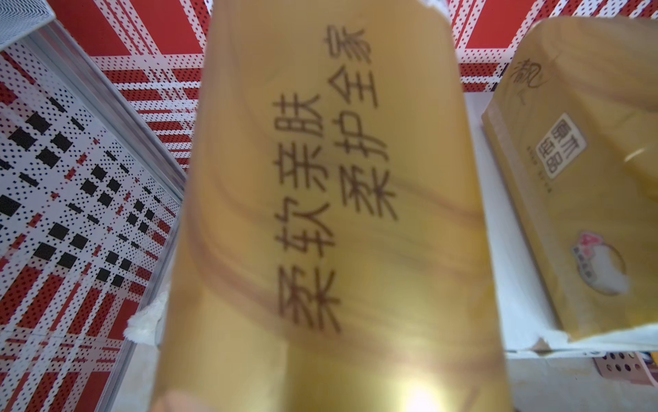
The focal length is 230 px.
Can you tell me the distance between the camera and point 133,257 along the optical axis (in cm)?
48.7

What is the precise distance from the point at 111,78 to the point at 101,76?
0.040ft

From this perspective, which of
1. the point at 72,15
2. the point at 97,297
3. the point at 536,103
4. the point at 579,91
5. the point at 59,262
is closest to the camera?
the point at 579,91

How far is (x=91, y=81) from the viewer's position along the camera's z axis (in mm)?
372

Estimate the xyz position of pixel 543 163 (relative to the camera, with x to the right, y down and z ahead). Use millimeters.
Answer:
(117, -21, 128)

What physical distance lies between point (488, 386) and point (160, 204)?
683mm

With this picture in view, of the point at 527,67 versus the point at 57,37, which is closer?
the point at 527,67

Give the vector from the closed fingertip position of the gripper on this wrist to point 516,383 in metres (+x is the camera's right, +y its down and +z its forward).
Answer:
(0.304, 0.228, 0.286)

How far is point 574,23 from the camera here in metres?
0.133

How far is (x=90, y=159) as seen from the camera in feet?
1.323

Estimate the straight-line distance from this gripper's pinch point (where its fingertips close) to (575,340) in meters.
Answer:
0.113

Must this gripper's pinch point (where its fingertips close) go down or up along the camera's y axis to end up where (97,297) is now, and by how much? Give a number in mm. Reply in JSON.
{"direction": "down", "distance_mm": 108}

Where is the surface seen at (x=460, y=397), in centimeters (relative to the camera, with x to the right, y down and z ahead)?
(2.9, 4.2, 5.3)

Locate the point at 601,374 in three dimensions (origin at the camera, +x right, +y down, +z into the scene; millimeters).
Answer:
(448, 267, 384)

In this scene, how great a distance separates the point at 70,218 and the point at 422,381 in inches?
21.54

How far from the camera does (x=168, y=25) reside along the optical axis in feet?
1.096

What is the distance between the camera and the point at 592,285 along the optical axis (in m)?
0.100

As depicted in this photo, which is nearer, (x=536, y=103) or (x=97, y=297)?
(x=536, y=103)

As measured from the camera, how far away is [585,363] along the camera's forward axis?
392 millimetres

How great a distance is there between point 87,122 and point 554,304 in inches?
24.88

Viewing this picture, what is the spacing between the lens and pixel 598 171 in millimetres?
100

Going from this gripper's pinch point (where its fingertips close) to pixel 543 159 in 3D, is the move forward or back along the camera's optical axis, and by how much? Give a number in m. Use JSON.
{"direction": "forward", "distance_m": 0.032}

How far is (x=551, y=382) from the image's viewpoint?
0.380 meters

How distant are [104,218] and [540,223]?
0.615 metres

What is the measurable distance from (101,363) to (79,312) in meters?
0.108

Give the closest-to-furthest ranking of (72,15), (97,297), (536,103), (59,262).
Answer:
(536,103)
(72,15)
(59,262)
(97,297)
